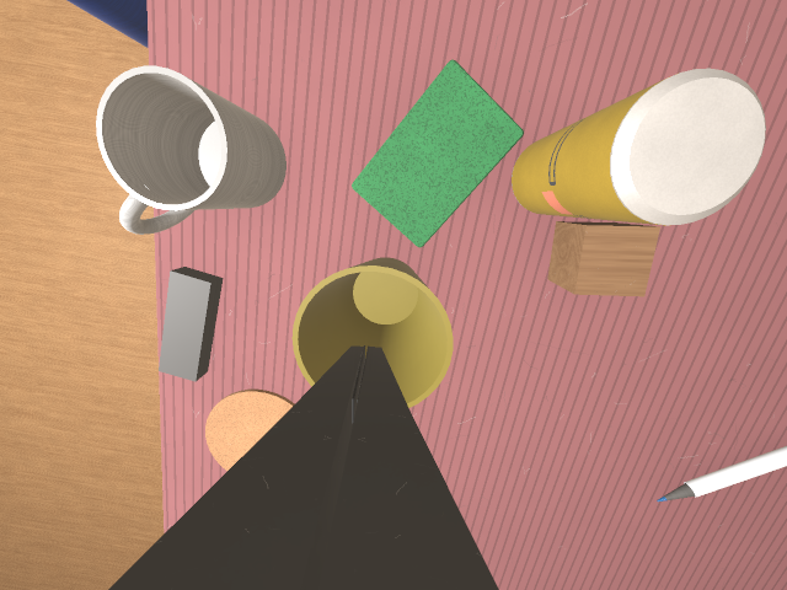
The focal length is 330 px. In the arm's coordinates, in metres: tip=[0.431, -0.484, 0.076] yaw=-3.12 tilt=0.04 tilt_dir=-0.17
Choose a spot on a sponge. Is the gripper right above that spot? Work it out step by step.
Sponge: pixel (437, 155)
Where the gripper would land: (386, 284)
Error right in the picture ~ 0.031 m
Error up in the picture ~ 0.095 m
Picture right, in the arm's axes = (cos(yaw), sin(yaw)) = (cos(-3.12), sin(-3.12)) = (-1.000, -0.022)
Picture up, in the arm's axes = (-sin(yaw), cos(yaw)) = (0.022, -1.000)
Move = error right * picture right + error up * picture up = 0.031 * (-1.000, -0.022) + 0.095 * (0.022, -1.000) = (-0.029, -0.096) m
New position = tip + move = (0.431, -0.484) + (-0.029, -0.096) = (0.402, -0.580) m
Distance to move = sqrt((-0.029)**2 + (-0.096)**2) = 0.100 m
Lined up (within 0.02 m)? 0.100 >= 0.02, so no
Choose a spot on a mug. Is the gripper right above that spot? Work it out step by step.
Mug: pixel (183, 149)
Where the gripper would land: (386, 284)
Error right in the picture ~ -0.145 m
Error up in the picture ~ 0.093 m
Picture right, in the arm's axes = (cos(yaw), sin(yaw)) = (cos(-3.12), sin(-3.12)) = (-1.000, -0.022)
Picture up, in the arm's axes = (-sin(yaw), cos(yaw)) = (0.022, -1.000)
Move = error right * picture right + error up * picture up = -0.145 * (-1.000, -0.022) + 0.093 * (0.022, -1.000) = (0.147, -0.090) m
New position = tip + move = (0.431, -0.484) + (0.147, -0.090) = (0.578, -0.574) m
Distance to move = sqrt(0.147**2 + (-0.090)**2) = 0.172 m
Lined up (within 0.02 m)? 0.172 >= 0.02, so no
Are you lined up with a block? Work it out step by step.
Block: pixel (603, 257)
Where the gripper would land: (386, 284)
Error right in the picture ~ 0.142 m
Error up in the picture ~ 0.035 m
Picture right, in the arm's axes = (cos(yaw), sin(yaw)) = (cos(-3.12), sin(-3.12)) = (-1.000, -0.022)
Picture up, in the arm's axes = (-sin(yaw), cos(yaw)) = (0.022, -1.000)
Move = error right * picture right + error up * picture up = 0.142 * (-1.000, -0.022) + 0.035 * (0.022, -1.000) = (-0.141, -0.038) m
New position = tip + move = (0.431, -0.484) + (-0.141, -0.038) = (0.290, -0.522) m
Distance to move = sqrt((-0.141)**2 + (-0.038)**2) = 0.146 m
Lined up (within 0.02 m)? 0.146 >= 0.02, so no
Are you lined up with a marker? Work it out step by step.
Marker: pixel (731, 475)
Where the gripper would land: (386, 284)
Error right in the picture ~ 0.313 m
Error up in the picture ~ -0.157 m
Picture right, in the arm's axes = (cos(yaw), sin(yaw)) = (cos(-3.12), sin(-3.12)) = (-1.000, -0.022)
Picture up, in the arm's axes = (-sin(yaw), cos(yaw)) = (0.022, -1.000)
Move = error right * picture right + error up * picture up = 0.313 * (-1.000, -0.022) + (-0.157) * (0.022, -1.000) = (-0.316, 0.150) m
New position = tip + move = (0.431, -0.484) + (-0.316, 0.150) = (0.115, -0.334) m
Distance to move = sqrt((-0.316)**2 + 0.150**2) = 0.350 m
Lined up (within 0.02 m)? 0.350 >= 0.02, so no
